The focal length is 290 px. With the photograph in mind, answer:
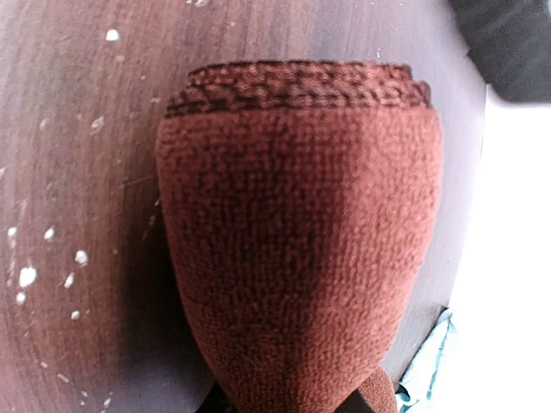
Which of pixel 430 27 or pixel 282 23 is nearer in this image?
pixel 282 23

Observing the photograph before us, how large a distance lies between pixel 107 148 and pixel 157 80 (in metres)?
0.021

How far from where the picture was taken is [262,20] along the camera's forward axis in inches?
3.23

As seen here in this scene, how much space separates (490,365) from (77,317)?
55.6cm

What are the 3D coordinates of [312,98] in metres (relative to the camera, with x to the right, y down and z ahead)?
(0.005, -0.017, 0.046)

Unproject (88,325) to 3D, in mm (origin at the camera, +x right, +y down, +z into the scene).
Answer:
(-52, 33, 62)

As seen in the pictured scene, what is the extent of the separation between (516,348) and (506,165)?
0.301 m

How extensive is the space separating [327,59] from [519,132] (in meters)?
0.446

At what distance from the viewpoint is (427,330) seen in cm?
33.9

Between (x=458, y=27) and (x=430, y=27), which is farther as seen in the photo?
(x=458, y=27)

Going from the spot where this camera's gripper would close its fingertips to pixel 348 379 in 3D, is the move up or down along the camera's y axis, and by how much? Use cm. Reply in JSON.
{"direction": "up", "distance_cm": 1.6}

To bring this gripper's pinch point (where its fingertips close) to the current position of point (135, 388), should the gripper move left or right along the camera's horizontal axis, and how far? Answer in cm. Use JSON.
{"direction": "left", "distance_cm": 4.9}

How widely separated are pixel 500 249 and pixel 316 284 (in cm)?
47.5

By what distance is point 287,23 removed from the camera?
8.9 centimetres

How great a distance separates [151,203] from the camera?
0.233 feet

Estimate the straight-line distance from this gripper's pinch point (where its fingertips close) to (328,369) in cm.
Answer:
4.6

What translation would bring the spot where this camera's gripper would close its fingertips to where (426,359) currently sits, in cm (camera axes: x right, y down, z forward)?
(20.9, 16.7, 25.0)

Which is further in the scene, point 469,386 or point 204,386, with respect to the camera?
point 469,386

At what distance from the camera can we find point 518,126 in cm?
35.1

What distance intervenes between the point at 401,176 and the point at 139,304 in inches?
2.90

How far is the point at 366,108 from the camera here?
4.6cm

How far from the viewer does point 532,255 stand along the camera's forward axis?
13.01 inches

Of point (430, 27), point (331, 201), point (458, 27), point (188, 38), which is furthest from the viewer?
point (458, 27)

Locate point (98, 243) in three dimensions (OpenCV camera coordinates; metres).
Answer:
(-0.045, 0.010, 0.063)

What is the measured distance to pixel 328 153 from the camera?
46 mm

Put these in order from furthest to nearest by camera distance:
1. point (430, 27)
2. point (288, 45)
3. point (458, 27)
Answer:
1. point (458, 27)
2. point (430, 27)
3. point (288, 45)

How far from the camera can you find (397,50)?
14.5 cm
